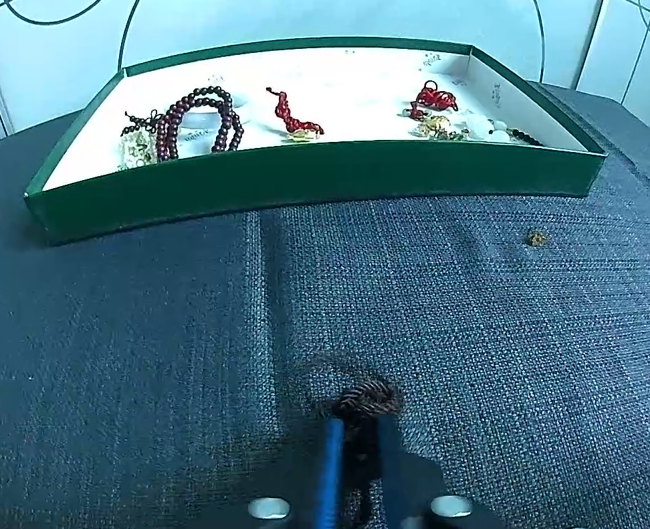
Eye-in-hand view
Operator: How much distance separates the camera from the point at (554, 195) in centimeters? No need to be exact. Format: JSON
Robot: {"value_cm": 22}
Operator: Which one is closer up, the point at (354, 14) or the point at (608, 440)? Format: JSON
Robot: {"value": "point at (608, 440)"}
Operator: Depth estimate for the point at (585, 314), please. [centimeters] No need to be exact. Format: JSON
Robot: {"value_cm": 16}
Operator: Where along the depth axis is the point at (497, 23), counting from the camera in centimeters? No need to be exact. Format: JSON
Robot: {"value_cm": 39}
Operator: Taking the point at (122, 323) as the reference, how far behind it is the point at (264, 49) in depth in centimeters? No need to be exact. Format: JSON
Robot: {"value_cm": 17}
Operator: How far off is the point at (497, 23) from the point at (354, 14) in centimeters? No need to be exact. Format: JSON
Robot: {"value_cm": 17}
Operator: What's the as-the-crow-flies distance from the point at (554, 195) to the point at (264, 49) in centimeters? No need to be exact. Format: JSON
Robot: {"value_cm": 27}
